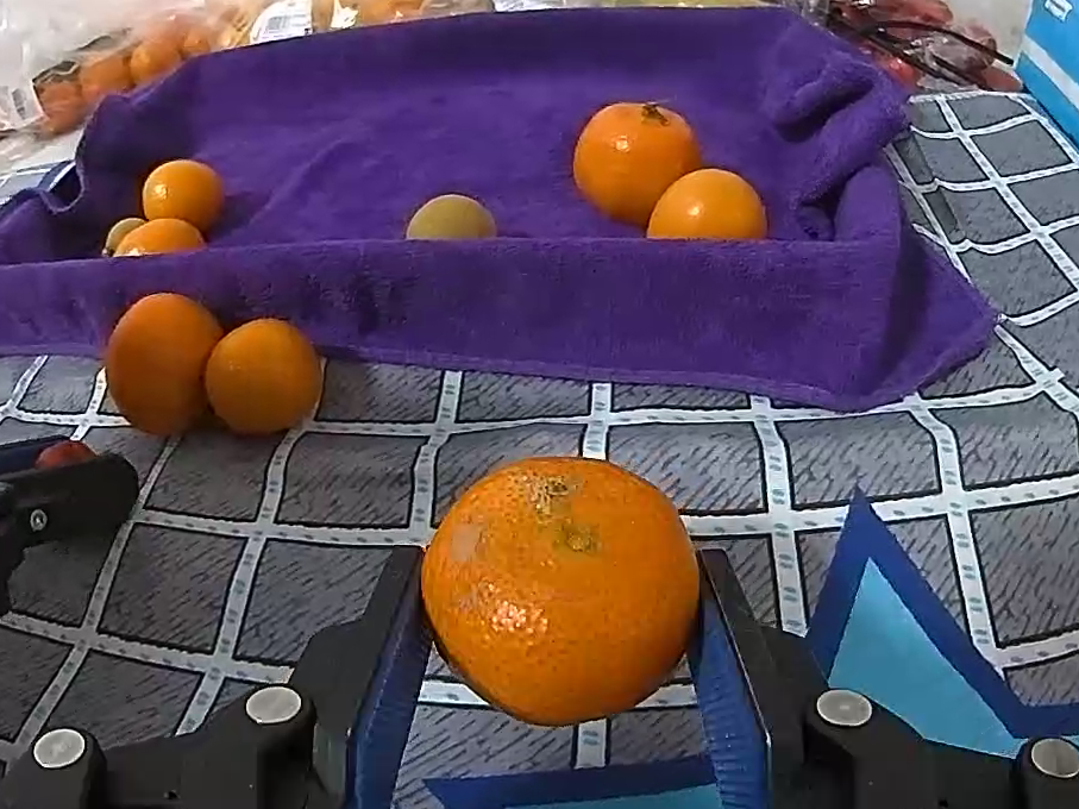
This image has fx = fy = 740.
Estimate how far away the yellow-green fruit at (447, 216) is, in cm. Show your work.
Physical size ≈ 2.5 cm
Edges: (412, 216), (491, 216)
Size in pixels = 491 - 412 = 79 px
Depth = focal length * physical size / size in pixels = 740 * 2.5 / 79 = 23.4 cm
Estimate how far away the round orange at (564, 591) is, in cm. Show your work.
Physical size ≈ 3.9 cm
Edges: (422, 591), (698, 591)
Size in pixels = 698 - 422 = 276 px
Depth = focal length * physical size / size in pixels = 740 * 3.9 / 276 = 10.5 cm
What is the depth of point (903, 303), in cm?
18.4
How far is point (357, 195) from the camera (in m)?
0.277
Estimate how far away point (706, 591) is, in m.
0.103
